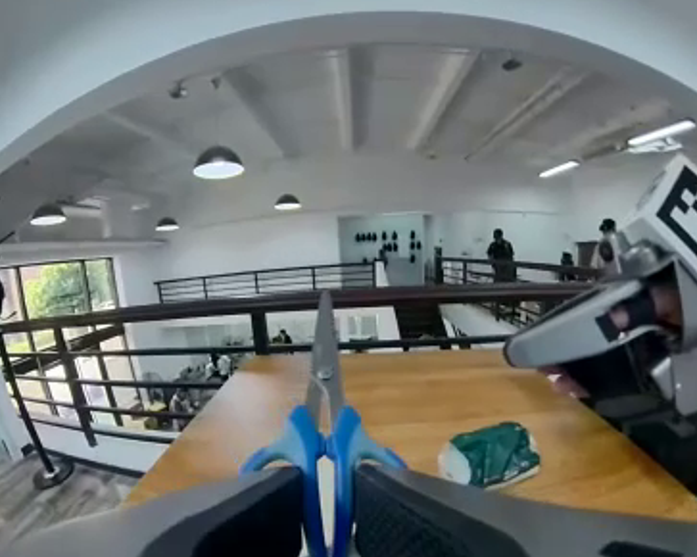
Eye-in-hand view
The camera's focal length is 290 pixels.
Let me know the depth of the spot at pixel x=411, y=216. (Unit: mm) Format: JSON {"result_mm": 7394}
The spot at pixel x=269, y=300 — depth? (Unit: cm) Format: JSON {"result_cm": 117.4}
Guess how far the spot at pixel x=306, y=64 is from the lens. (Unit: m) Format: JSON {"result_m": 3.654}
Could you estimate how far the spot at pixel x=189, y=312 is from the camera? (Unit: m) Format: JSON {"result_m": 1.185}
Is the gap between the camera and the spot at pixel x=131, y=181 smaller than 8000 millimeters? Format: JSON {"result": true}
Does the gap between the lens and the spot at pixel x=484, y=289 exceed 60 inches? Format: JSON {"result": false}
